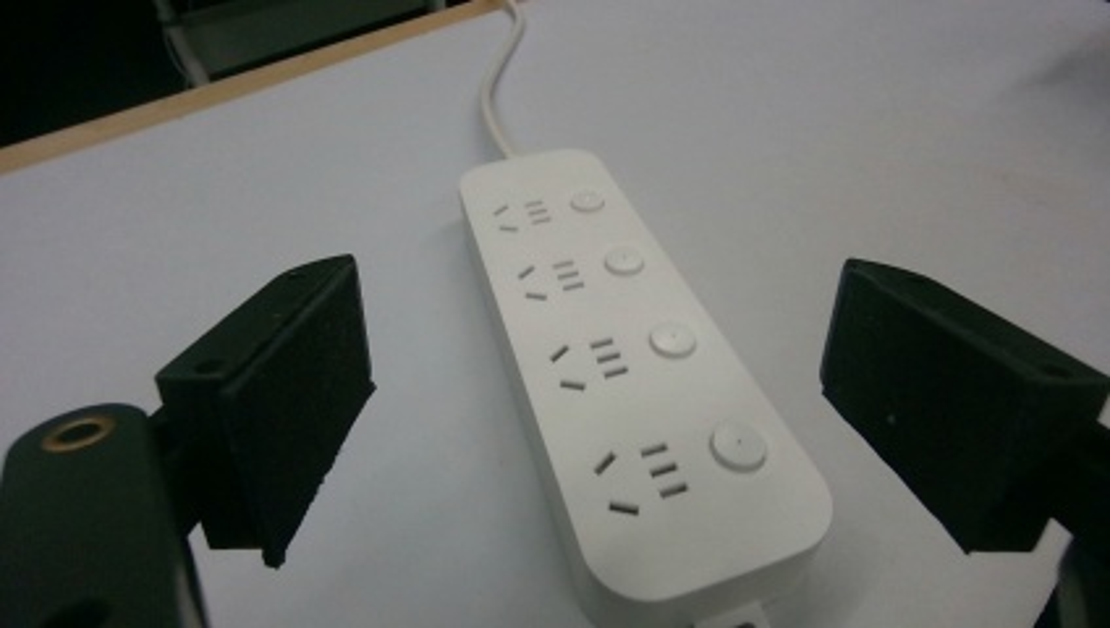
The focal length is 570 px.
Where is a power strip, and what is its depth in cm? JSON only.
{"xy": [692, 503], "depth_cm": 14.8}
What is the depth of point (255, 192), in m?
0.327
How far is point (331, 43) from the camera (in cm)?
174.5
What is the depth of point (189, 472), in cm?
6.9
